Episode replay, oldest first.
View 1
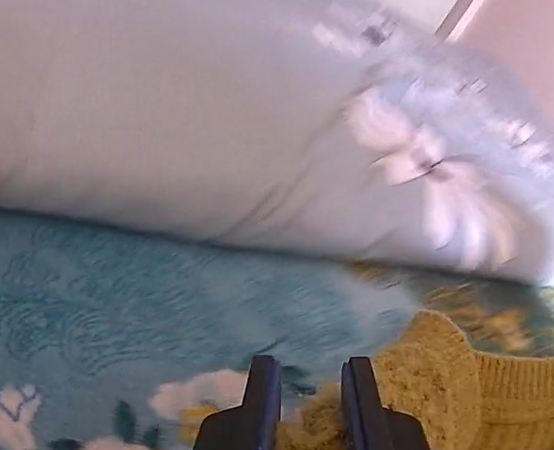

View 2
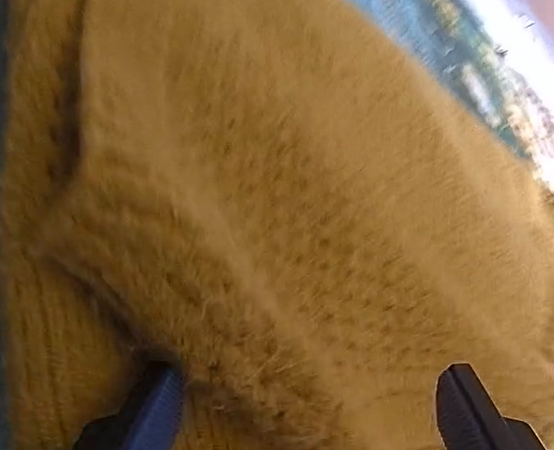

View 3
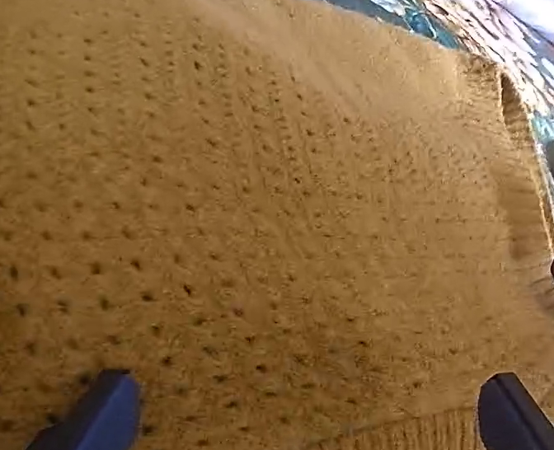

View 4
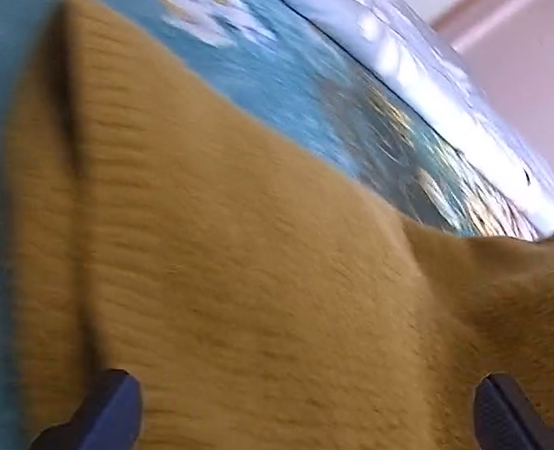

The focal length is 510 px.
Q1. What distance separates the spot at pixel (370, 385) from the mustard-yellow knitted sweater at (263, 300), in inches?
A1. ~2.6 in

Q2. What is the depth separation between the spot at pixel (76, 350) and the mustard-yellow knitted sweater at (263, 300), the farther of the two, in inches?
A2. ~2.3 in

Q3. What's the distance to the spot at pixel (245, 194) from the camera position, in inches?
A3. ~8.9 in

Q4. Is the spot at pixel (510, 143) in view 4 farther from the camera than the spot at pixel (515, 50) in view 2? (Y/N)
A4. Y

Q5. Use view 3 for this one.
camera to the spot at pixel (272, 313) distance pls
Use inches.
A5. ~5.2 in

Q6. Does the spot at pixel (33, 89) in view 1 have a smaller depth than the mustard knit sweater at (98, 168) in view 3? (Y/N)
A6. N

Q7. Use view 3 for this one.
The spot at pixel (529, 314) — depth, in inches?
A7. ~7.7 in

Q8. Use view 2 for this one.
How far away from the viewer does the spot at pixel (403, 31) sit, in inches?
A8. ~16.0 in

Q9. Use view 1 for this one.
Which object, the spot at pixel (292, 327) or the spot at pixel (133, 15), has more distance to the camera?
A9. the spot at pixel (133, 15)

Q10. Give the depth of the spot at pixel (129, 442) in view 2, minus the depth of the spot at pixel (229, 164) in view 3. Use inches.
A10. -2.7 in

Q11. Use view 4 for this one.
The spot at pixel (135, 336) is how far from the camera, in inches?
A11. ~5.9 in

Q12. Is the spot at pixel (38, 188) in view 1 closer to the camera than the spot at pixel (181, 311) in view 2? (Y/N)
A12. N

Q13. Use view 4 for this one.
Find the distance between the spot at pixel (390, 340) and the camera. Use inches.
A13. ~9.7 in

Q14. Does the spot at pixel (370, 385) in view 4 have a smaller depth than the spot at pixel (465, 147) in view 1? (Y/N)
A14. Y

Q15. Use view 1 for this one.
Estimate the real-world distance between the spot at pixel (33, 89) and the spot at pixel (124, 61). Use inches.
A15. ~3.6 in

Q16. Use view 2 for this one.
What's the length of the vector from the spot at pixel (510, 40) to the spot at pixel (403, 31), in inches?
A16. ~16.5 in

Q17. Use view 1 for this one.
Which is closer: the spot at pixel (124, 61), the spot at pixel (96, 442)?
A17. the spot at pixel (96, 442)

